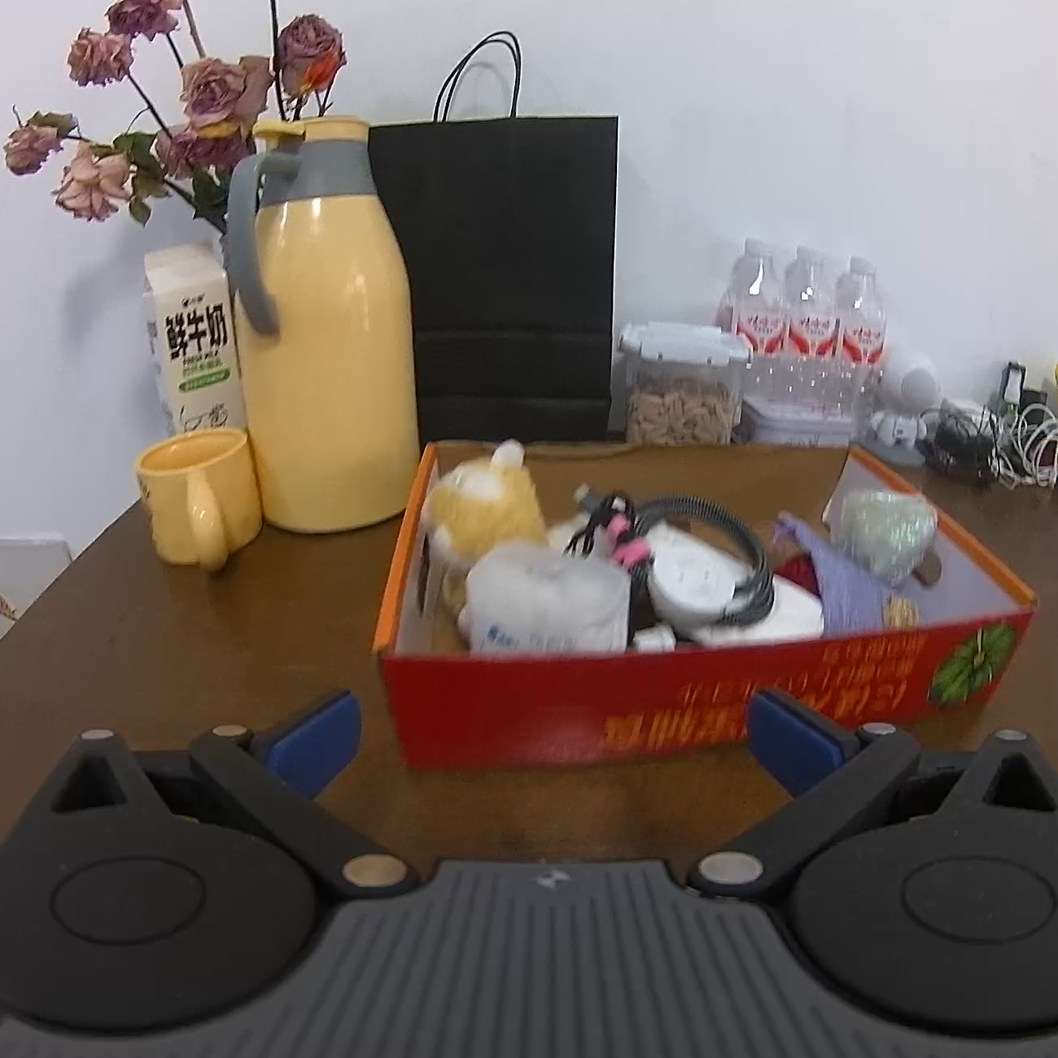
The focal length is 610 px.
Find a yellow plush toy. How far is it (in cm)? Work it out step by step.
Position in the image: (484, 504)
Edge pixels: (429, 543), (541, 510)
Size in the image = √((541 − 429)² + (543 − 510)²) = 117 px
Real size ≈ 5.6 cm
Depth = focal length × real size / size in the image = 610 × 5.6 / 117 = 29.2 cm
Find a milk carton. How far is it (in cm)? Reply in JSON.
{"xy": [185, 284], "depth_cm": 42.8}
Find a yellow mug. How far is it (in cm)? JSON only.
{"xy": [199, 490], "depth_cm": 36.1}
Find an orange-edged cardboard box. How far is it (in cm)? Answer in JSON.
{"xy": [461, 710], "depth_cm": 23.4}
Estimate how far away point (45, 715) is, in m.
0.253
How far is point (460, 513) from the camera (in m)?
0.282
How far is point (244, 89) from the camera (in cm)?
32.8
